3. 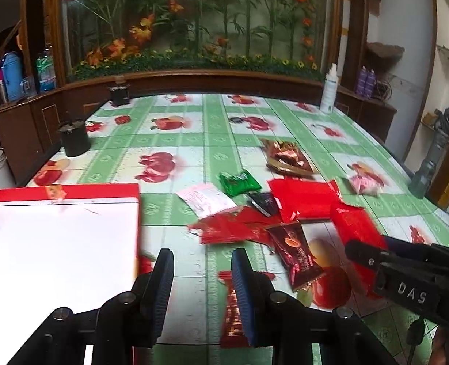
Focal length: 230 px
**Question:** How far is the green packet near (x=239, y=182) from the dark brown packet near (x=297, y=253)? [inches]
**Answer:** 5.1 inches

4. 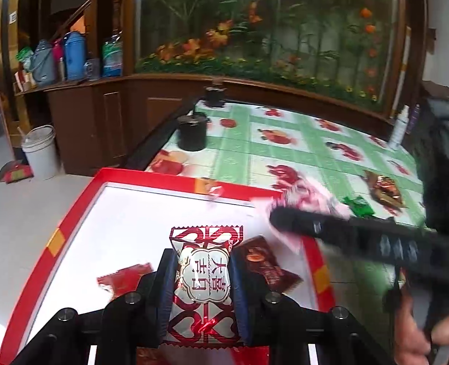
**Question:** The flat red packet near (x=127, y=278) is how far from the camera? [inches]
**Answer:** 5.9 inches

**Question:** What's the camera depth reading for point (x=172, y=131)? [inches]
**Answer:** 18.3 inches

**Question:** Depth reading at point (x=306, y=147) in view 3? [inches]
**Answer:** 17.9 inches

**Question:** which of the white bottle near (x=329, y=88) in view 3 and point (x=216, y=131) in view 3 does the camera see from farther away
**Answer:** The white bottle near (x=329, y=88) in view 3

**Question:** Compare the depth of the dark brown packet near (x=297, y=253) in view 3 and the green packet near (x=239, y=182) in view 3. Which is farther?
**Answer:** The green packet

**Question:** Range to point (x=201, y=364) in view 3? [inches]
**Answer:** 5.3 inches

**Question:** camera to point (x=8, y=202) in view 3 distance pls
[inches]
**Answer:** 8.7 inches

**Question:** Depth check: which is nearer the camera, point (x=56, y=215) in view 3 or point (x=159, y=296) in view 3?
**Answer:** Point (x=159, y=296) in view 3

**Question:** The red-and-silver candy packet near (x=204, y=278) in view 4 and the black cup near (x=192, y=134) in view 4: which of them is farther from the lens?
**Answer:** The black cup

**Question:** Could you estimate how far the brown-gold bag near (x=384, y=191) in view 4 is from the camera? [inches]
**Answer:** 13.6 inches

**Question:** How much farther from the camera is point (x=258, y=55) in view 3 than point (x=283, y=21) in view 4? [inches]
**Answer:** 7.5 inches

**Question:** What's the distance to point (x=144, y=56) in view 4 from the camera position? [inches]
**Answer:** 49.7 inches

